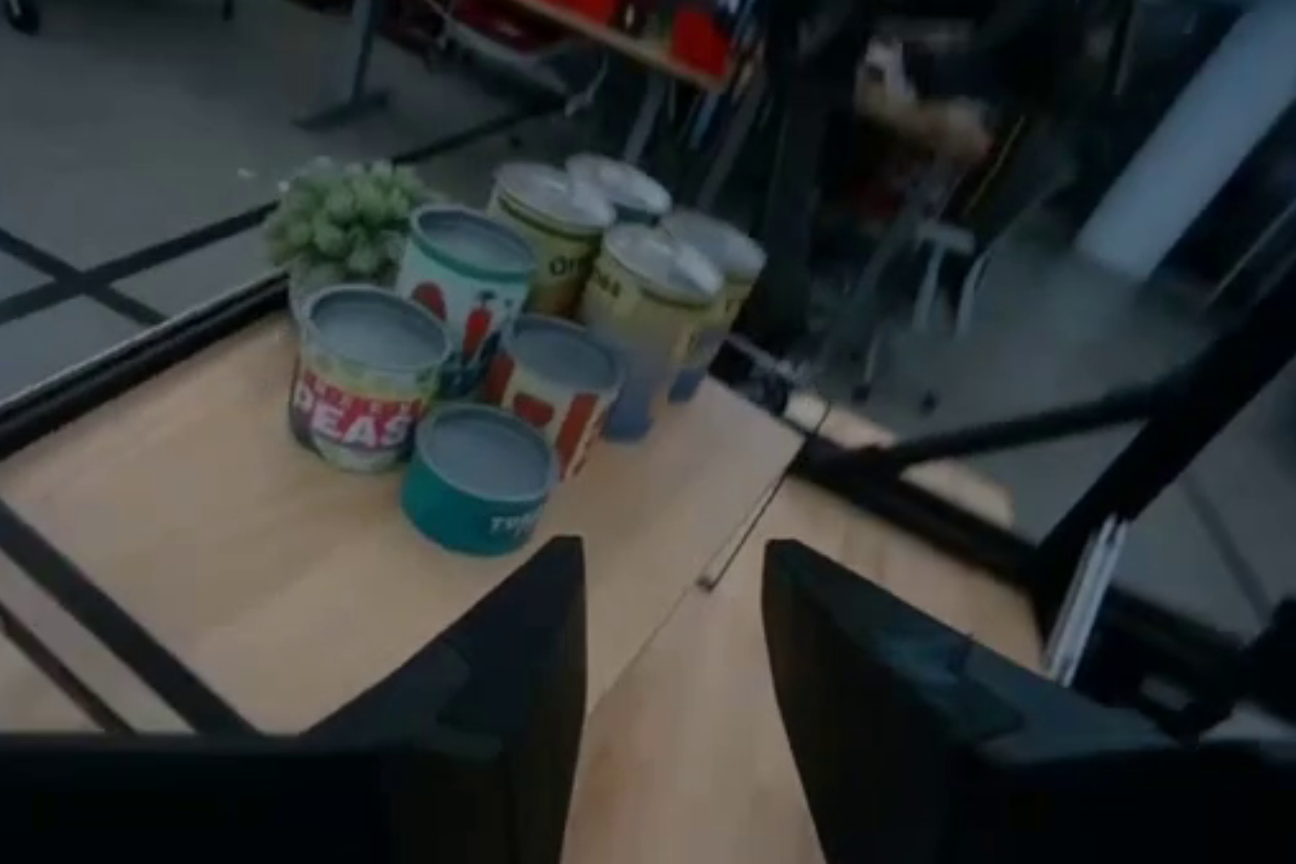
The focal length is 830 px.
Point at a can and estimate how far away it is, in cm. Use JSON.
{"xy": [377, 346], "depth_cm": 35.7}
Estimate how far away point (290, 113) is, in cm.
325.4
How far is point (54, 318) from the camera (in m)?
1.861
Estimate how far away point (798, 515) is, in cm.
75.1
